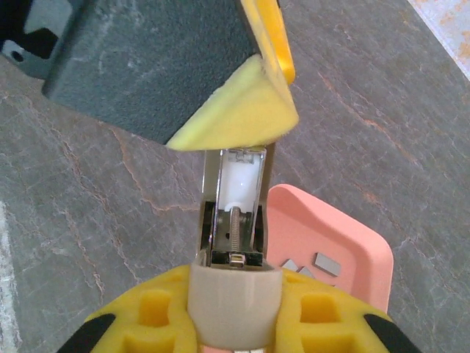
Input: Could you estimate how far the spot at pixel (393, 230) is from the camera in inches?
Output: 12.7
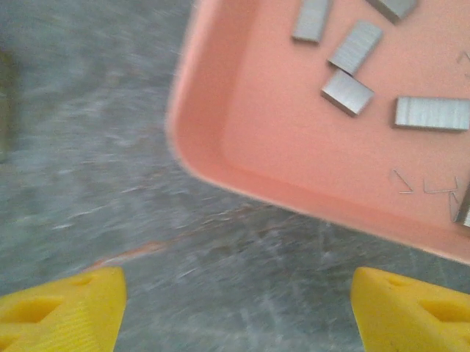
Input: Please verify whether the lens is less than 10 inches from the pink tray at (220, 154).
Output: yep
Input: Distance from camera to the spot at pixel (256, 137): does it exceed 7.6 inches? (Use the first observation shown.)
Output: nope
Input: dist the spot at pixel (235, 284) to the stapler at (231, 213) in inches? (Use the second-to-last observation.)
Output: 1.0
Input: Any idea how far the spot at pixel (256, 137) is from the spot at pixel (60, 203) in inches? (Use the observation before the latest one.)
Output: 8.7
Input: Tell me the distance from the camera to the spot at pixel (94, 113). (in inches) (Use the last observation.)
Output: 6.3
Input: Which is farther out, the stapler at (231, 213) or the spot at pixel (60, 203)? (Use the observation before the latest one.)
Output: spot at pixel (60, 203)
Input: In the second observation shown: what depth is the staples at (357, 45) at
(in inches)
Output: 4.9
